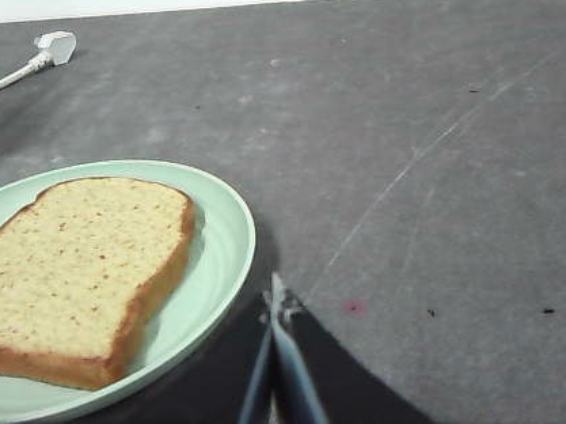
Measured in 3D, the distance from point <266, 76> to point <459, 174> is 22.9 cm.
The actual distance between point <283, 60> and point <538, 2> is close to 28.0 cm.
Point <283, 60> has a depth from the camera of 57.6 cm.
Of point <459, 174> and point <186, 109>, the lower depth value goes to point <459, 174>.
